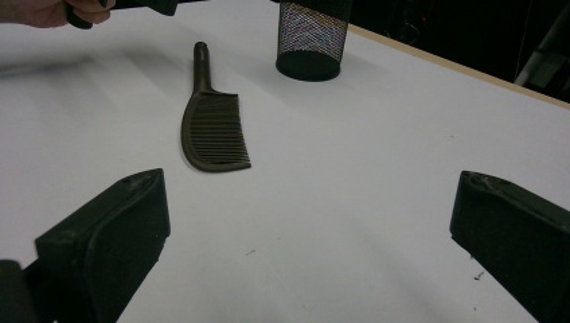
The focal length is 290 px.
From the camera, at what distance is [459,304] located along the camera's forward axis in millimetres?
155

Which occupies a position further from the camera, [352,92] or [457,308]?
[352,92]

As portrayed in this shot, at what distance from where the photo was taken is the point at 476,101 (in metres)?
0.34

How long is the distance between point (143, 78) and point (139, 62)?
0.05m

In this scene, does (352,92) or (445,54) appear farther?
(445,54)

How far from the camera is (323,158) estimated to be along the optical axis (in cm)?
24.0

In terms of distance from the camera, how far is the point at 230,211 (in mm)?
192

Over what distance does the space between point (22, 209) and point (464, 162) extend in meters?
0.33

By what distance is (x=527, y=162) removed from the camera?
25.4 cm

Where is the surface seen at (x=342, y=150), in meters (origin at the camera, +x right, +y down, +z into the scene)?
(0.049, -0.009, 0.250)

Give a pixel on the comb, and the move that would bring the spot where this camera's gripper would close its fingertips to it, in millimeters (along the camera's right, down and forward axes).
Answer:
(211, 127), offset (-72, -36, 143)

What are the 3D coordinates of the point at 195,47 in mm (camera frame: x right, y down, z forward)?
(-108, -138, 355)

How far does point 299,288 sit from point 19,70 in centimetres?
37.9

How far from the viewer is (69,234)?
53 mm

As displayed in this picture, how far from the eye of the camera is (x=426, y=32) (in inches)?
64.37

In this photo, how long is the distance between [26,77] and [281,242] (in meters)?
0.33

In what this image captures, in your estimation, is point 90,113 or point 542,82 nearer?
point 90,113

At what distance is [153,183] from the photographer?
7.7 centimetres
